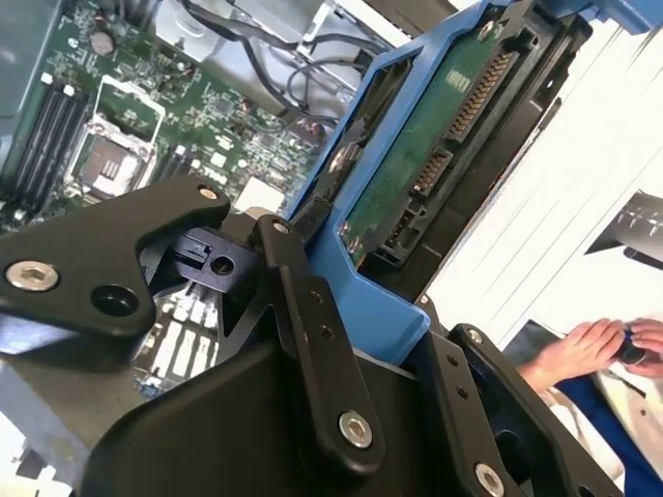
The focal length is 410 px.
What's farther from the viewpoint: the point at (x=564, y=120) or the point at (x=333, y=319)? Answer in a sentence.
Depth comparison of the point at (x=564, y=120) and the point at (x=333, y=319): the farther is the point at (x=564, y=120).
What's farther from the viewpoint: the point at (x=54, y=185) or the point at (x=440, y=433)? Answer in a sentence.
Depth comparison of the point at (x=54, y=185) and the point at (x=440, y=433): the farther is the point at (x=54, y=185).
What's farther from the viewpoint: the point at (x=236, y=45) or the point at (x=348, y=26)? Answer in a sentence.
Depth comparison of the point at (x=236, y=45) and the point at (x=348, y=26): the farther is the point at (x=236, y=45).
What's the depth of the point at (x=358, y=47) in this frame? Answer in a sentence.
The camera sees the point at (x=358, y=47) at a depth of 37 cm.
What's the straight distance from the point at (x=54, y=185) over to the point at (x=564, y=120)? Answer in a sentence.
The estimated distance from the point at (x=564, y=120) to the point at (x=54, y=185) is 64 cm.
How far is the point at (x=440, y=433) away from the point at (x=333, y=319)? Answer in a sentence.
The vector from the point at (x=440, y=433) to the point at (x=333, y=319) has a length of 3 cm.
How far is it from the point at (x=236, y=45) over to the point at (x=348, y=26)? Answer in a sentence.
Taking depth into account, the point at (x=236, y=45) and the point at (x=348, y=26) are 14 cm apart.
